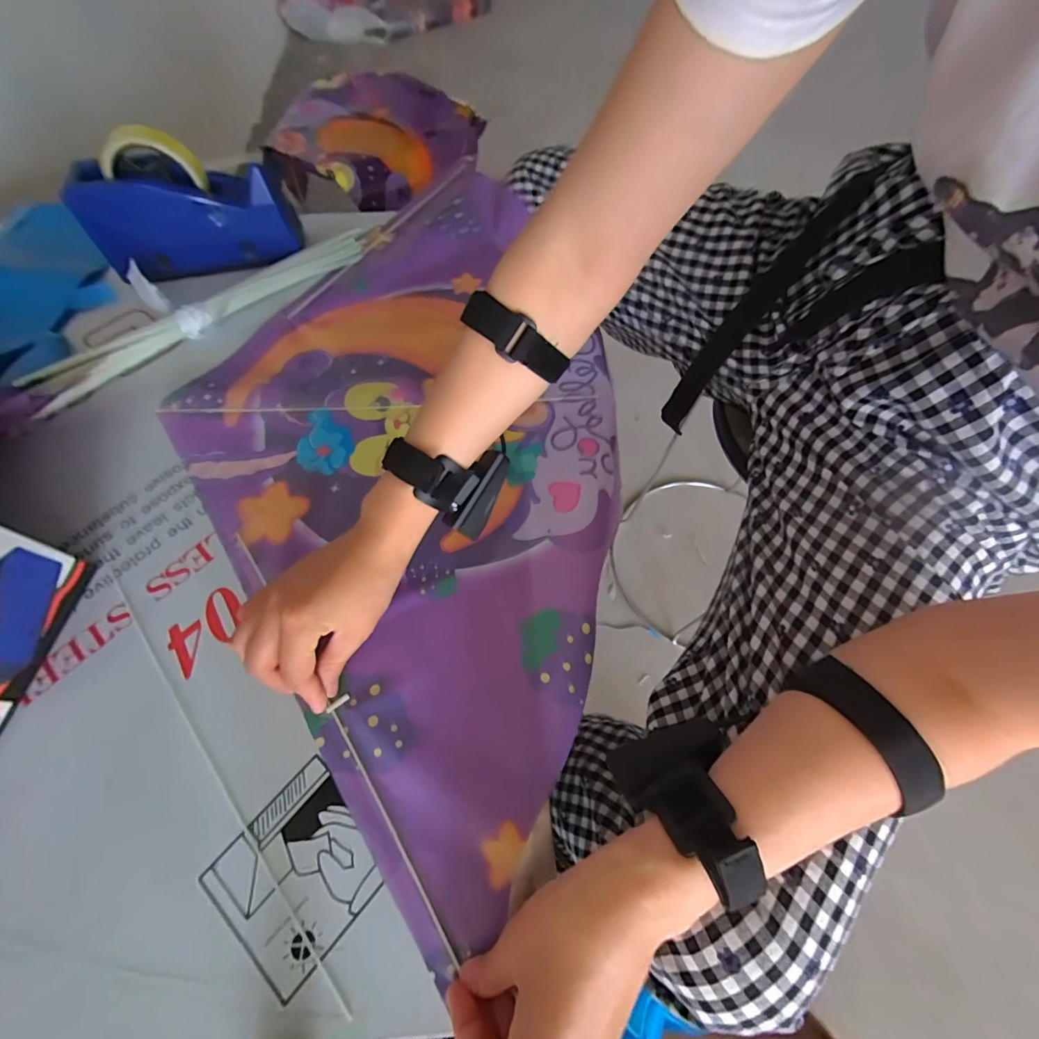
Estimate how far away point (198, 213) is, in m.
0.457
